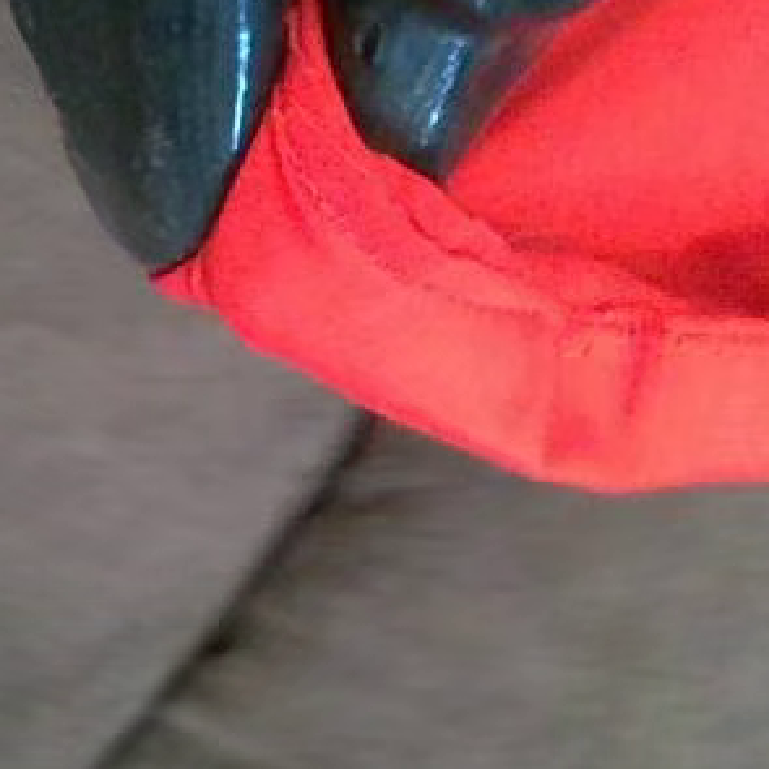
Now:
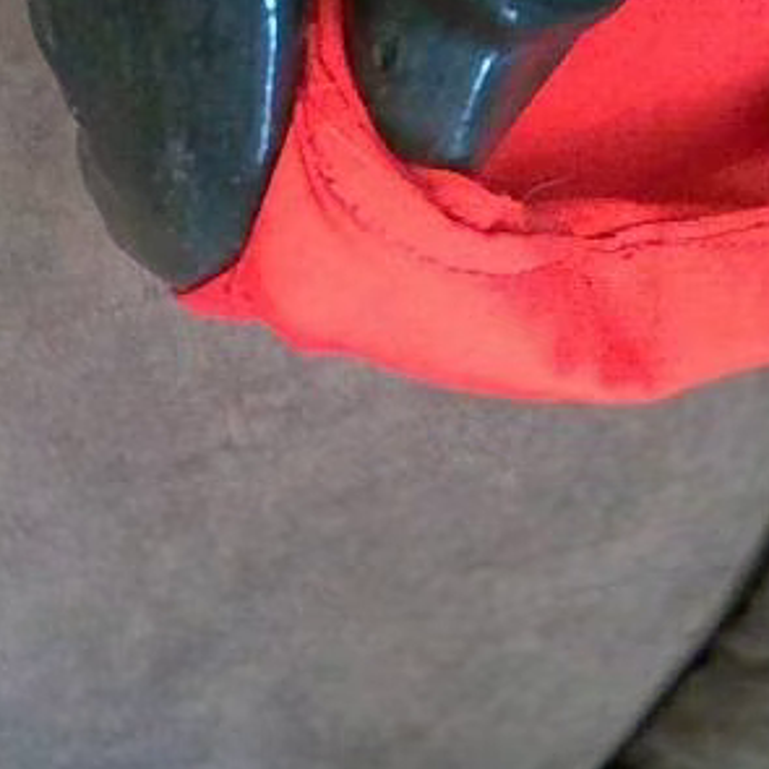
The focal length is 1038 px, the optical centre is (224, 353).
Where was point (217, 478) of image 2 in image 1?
out of view
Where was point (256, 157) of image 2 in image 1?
moved
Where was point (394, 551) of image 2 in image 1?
out of view
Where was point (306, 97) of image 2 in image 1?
moved
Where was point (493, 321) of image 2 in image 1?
moved
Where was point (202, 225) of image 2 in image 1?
on the gripper
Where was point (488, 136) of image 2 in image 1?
on the gripper
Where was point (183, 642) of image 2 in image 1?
out of view
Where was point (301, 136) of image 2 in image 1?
moved
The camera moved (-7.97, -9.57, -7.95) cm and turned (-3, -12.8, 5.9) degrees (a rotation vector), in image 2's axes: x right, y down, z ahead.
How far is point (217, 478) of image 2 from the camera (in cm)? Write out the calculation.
Same point in image 1: out of view, so can't triangulate
Estimated depth ≈ 32.0 cm
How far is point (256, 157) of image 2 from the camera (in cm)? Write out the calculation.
Same point in image 1: it moved, so can't triangulate
Estimated depth ≈ 6.6 cm
